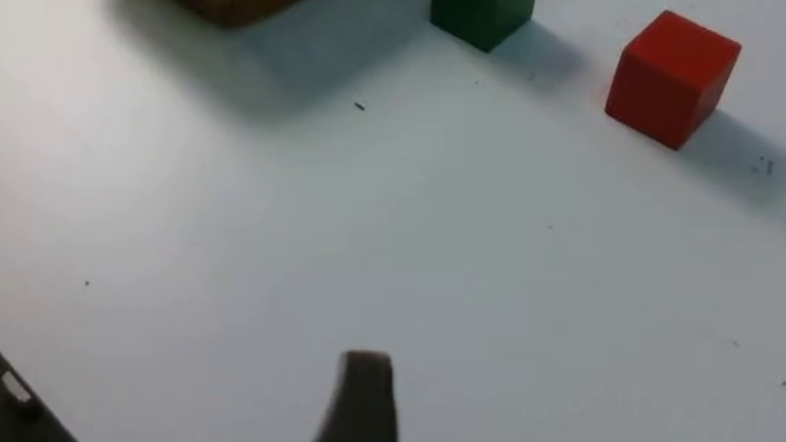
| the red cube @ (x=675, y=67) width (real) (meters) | 0.065 |
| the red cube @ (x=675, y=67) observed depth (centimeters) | 49.8 |
